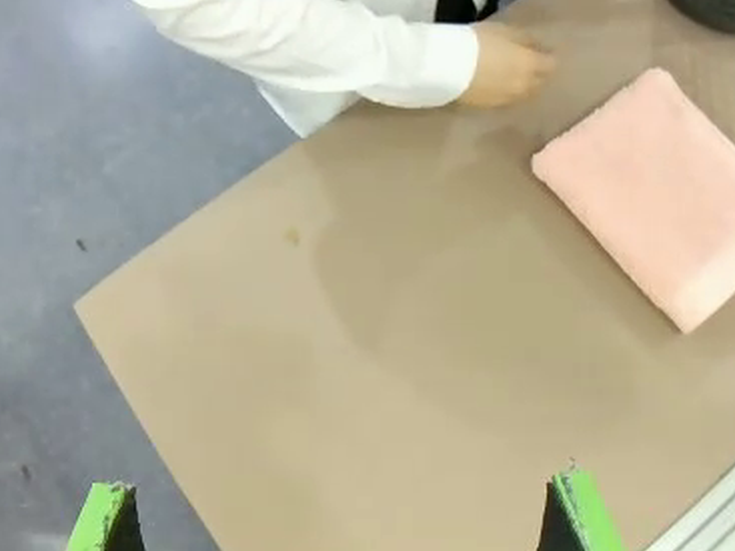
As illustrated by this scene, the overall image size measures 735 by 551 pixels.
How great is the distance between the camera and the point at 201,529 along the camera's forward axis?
1.557 metres

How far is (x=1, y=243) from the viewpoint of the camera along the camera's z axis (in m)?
1.877

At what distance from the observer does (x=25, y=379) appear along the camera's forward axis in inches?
67.88

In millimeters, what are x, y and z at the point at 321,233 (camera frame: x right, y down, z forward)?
(-52, -47, 816)

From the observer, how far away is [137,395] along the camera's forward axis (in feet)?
2.500

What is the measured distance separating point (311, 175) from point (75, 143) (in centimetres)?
140.0

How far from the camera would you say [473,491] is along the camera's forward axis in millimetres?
700

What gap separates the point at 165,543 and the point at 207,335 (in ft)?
3.242

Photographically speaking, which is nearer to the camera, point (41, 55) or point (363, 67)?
point (363, 67)

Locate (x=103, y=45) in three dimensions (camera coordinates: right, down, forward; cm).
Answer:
(-82.8, -73.1, 211.0)

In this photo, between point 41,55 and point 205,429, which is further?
point 41,55

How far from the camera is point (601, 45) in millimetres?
885

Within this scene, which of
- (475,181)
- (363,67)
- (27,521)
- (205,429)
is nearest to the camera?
(363,67)

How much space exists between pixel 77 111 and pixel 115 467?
1067mm

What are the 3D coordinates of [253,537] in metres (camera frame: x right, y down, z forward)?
(-0.115, 0.266, 0.699)

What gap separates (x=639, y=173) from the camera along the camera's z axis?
2.443 feet

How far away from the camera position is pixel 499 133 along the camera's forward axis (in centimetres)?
84.6

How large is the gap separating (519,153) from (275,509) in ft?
1.592

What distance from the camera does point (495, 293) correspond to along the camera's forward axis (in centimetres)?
77.4

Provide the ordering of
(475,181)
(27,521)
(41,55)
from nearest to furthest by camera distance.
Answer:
(475,181)
(27,521)
(41,55)

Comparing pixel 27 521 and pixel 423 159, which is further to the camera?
pixel 27 521

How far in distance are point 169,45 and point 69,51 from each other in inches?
13.88

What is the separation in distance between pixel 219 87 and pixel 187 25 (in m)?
1.452
